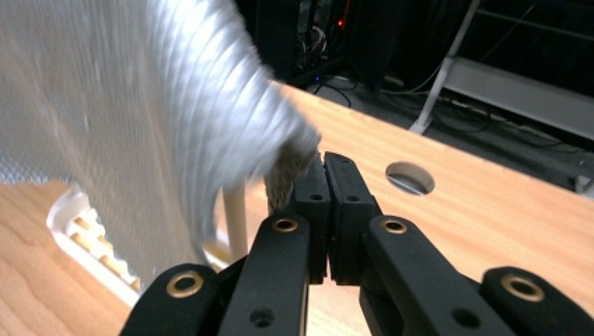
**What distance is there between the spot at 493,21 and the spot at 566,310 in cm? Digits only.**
172.1

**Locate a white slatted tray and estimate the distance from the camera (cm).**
84,242, 20.7 cm

